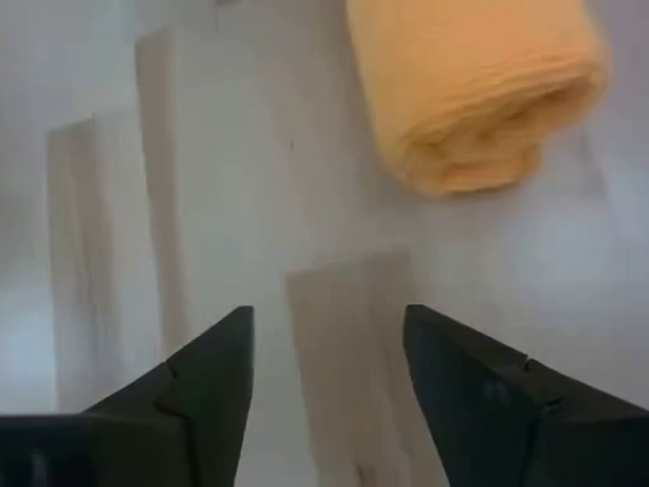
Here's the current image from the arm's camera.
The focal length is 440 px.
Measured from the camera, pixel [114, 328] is 15 centimetres away.
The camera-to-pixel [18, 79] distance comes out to 18 centimetres.
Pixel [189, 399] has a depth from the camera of 6 centimetres.
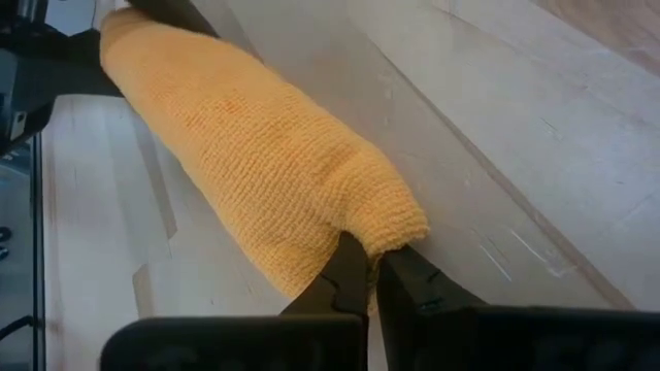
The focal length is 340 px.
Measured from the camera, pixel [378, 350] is 9 centimetres away.
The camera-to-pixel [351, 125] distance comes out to 12 centimetres.
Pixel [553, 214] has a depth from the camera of 8 centimetres.
